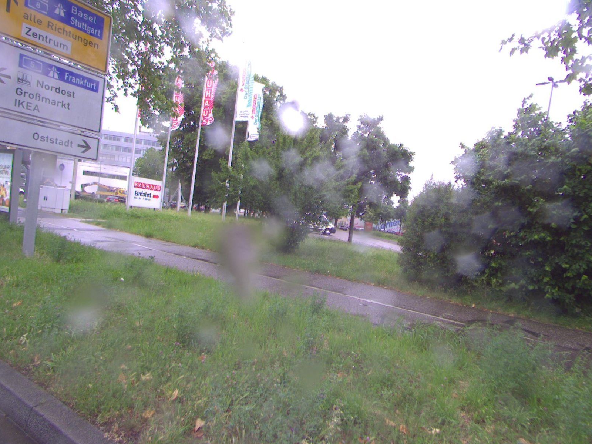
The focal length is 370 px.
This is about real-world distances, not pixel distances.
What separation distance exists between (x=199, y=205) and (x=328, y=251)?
46.1 meters

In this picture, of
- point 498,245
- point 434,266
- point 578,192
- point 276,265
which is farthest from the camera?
point 276,265

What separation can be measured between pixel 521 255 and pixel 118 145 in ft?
31.4

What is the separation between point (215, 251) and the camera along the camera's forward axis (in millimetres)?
12716

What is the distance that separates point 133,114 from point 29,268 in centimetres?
345

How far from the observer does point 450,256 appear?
30.0 feet

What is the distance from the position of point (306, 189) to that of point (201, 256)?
4339 mm

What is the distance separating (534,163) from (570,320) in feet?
10.8

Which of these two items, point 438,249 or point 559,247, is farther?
point 438,249

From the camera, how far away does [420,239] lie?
403 inches

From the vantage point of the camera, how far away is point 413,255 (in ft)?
32.7

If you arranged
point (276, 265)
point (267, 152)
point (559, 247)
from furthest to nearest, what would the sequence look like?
point (267, 152), point (276, 265), point (559, 247)

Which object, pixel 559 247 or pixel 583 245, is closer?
pixel 583 245

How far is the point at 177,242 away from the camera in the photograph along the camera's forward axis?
45.0 ft

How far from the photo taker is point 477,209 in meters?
8.92

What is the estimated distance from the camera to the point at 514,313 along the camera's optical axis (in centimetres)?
762

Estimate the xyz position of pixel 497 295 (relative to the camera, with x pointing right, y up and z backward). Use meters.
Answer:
(4.89, -1.70, -8.58)

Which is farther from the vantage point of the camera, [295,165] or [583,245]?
[295,165]

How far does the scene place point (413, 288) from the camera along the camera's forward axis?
9346mm

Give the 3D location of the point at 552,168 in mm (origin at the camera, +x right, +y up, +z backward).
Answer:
(5593, 1128, -7709)

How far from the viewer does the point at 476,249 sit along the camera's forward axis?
31.5 ft

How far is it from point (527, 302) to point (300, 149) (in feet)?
29.9

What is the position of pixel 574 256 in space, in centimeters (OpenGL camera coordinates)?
(588, -69, -739)
